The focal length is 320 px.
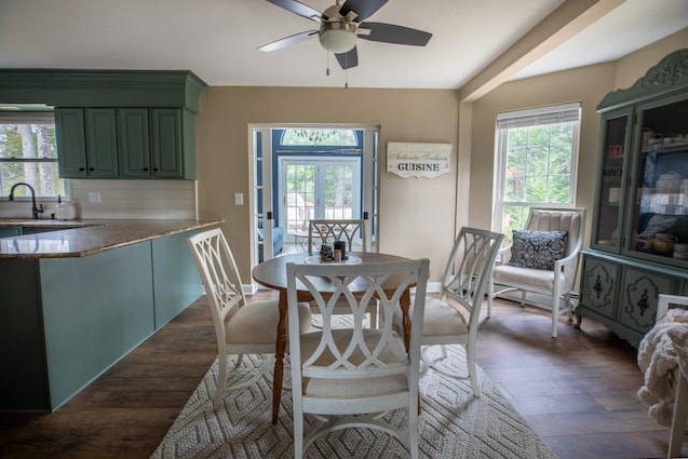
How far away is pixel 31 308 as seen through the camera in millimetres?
1651

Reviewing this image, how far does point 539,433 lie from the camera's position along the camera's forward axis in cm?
158

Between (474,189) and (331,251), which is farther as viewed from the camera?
(474,189)

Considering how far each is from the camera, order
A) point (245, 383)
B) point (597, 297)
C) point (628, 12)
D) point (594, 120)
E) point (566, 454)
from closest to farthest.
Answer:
point (566, 454)
point (245, 383)
point (628, 12)
point (597, 297)
point (594, 120)

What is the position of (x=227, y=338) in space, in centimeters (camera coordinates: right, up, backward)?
(-58, -55, -163)

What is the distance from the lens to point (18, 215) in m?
3.67

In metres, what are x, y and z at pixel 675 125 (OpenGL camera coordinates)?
(2.21, 0.69, -2.15)

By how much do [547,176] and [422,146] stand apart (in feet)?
4.35

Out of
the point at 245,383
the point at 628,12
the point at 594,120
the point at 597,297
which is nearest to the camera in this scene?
the point at 245,383

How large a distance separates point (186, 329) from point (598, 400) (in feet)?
9.61

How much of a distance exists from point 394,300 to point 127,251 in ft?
6.85

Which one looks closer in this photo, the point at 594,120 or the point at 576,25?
the point at 576,25

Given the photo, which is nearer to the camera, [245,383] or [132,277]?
[245,383]

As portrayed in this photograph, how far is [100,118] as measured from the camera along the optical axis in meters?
3.26

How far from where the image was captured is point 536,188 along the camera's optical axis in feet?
11.4

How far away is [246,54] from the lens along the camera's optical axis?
2.76 meters

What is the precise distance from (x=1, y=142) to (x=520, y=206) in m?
5.90

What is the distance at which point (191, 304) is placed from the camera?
3.36 metres

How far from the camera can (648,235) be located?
2.30 meters

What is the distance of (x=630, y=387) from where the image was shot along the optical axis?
1959 millimetres

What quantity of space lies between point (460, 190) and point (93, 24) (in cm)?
353

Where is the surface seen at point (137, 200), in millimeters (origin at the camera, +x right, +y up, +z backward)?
(-2288, 324, -3598)

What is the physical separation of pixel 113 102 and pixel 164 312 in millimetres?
2163
